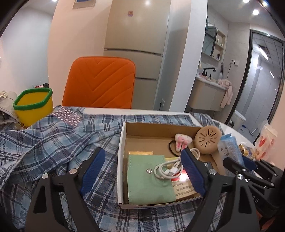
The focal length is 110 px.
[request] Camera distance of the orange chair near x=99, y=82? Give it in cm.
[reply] 40.8 centimetres
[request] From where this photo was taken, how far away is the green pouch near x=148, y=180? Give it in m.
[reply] 0.151 metres
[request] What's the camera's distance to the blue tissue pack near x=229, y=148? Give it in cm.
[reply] 13.5 centimetres
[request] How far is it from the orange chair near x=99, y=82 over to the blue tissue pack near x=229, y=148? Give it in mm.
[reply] 465 millimetres
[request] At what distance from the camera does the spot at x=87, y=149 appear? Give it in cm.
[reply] 21.4 centimetres
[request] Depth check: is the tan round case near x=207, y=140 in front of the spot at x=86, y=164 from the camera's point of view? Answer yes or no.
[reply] No
